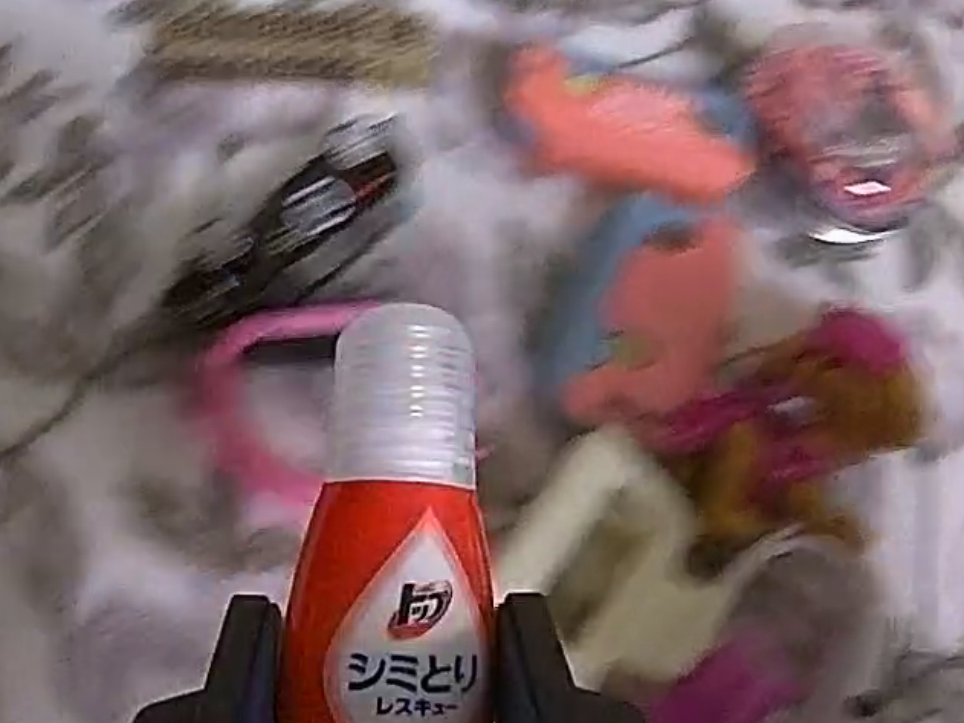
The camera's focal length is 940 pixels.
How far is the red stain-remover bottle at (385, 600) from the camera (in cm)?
11.1
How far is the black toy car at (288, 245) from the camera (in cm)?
23.1
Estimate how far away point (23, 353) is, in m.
0.233
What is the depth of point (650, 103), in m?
0.252
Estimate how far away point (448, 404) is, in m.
0.119
